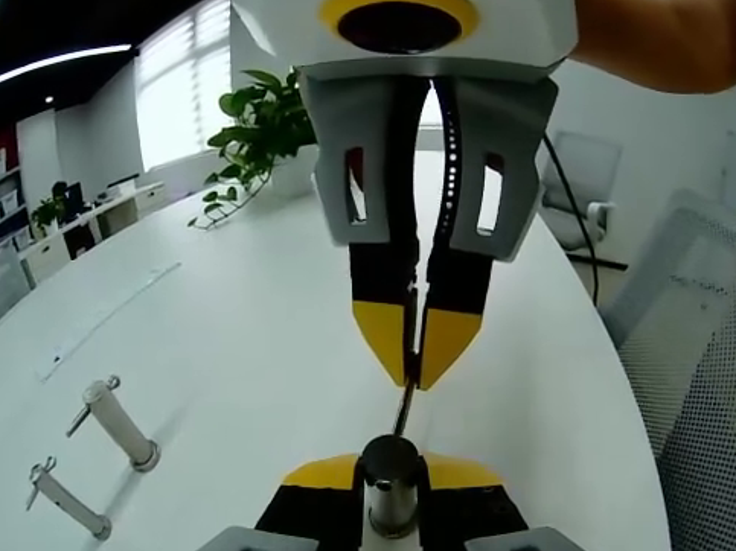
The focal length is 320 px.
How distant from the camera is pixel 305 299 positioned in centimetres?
32.0

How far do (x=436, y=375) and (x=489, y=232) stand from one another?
0.201 feet

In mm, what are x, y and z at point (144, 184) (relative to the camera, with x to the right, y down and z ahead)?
(-2775, -1212, 3173)

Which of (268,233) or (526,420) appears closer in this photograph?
(526,420)

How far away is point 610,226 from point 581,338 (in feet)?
5.168

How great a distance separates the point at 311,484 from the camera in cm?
7.9

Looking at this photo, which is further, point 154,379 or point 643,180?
point 643,180

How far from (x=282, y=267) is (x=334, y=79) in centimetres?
32.7

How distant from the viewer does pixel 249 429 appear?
0.177 m

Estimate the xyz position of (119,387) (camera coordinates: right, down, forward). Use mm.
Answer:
(-225, 90, 210)

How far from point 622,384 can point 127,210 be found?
3.354 m

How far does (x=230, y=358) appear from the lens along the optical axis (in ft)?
0.796

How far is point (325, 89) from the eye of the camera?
0.092 metres

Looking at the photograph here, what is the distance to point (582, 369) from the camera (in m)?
0.196

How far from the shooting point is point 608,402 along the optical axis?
0.163 metres

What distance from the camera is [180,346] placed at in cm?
26.1

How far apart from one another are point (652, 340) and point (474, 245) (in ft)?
0.784

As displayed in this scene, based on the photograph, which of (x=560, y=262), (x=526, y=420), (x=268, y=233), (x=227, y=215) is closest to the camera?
(x=526, y=420)

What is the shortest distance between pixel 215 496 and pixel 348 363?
0.440 ft

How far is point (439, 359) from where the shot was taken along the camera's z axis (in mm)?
120

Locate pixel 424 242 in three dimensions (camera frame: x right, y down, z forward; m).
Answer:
(0.076, -0.045, 0.433)

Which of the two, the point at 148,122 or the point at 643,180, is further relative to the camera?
the point at 148,122

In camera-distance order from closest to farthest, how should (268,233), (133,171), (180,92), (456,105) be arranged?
(456,105), (268,233), (180,92), (133,171)
